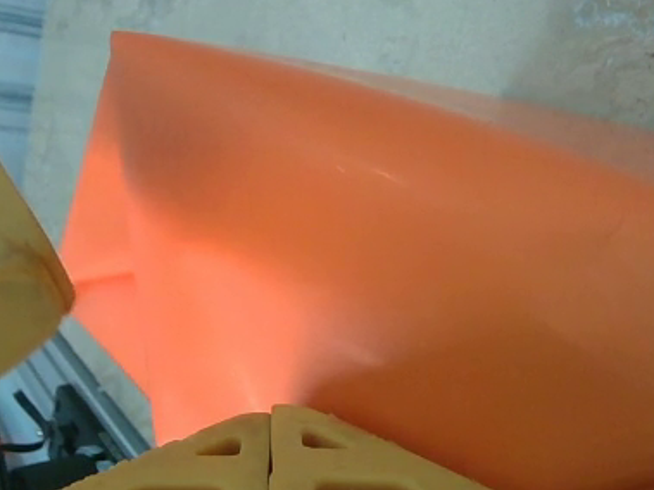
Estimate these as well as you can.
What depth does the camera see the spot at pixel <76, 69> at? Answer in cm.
53.1
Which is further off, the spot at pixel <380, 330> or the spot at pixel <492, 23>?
spot at pixel <492, 23>
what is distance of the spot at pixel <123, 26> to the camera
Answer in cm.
46.8
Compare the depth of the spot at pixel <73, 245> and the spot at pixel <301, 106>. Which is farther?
spot at pixel <73, 245>
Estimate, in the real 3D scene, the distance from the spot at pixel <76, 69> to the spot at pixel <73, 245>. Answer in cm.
43.6
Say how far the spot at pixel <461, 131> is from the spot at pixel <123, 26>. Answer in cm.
44.0
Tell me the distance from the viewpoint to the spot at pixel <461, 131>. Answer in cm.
8.5
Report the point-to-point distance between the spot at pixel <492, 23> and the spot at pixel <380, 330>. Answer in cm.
19.7
